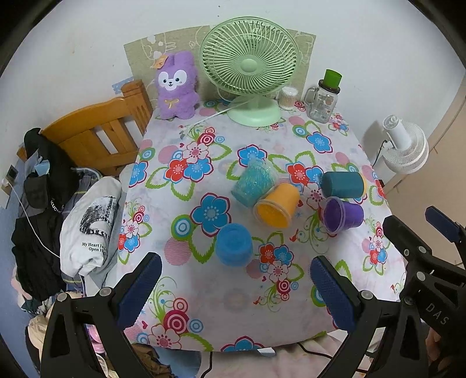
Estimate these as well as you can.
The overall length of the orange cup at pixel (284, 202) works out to 9.0 cm.
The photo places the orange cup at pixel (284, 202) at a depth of 30.9 cm.
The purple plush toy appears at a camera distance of 40.7 cm.
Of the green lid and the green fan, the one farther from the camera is the green lid.
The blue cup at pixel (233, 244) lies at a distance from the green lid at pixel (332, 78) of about 52.5 cm.
